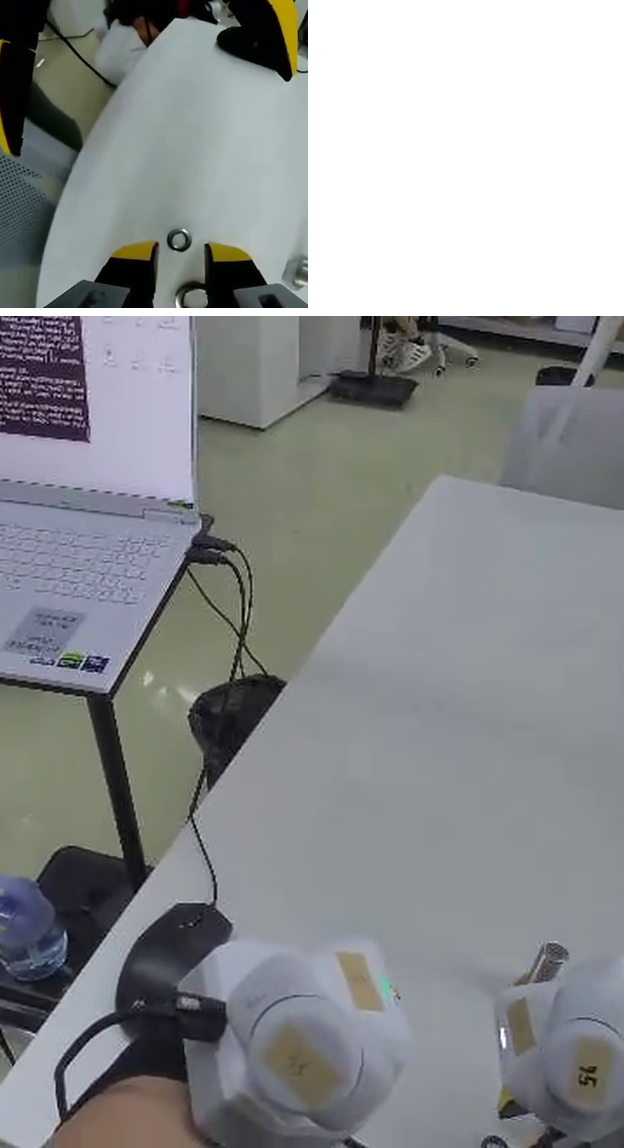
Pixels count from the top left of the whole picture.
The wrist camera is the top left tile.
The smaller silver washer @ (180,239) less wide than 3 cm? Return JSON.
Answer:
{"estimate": true}
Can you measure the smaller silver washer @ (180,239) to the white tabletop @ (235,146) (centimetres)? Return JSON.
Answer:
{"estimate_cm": 9.5}
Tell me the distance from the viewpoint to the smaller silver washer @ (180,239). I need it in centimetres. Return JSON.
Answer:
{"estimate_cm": 13.4}
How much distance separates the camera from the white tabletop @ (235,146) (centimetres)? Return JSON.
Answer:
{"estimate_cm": 15.8}
